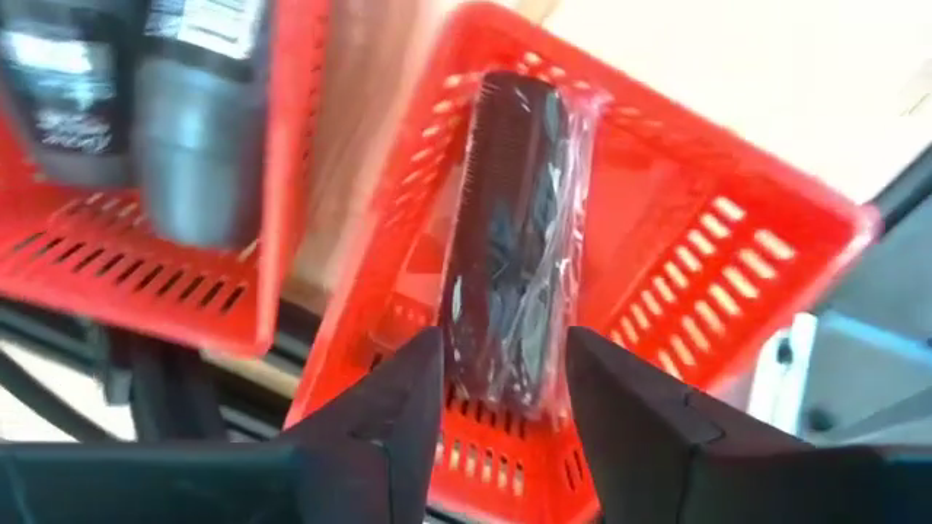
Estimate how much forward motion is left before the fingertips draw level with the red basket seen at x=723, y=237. 0.051 metres
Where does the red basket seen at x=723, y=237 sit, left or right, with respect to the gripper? right
